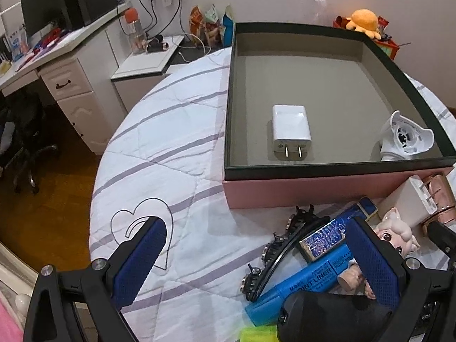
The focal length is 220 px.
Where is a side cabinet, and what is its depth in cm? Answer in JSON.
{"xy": [150, 62], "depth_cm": 88.9}
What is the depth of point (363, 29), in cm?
82.6
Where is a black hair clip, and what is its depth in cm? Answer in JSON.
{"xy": [281, 253], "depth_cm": 15.2}
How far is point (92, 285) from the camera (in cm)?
4.9
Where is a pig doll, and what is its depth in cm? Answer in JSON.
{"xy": [397, 233], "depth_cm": 13.4}
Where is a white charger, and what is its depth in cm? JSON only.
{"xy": [291, 132], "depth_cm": 20.7}
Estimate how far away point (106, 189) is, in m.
0.190
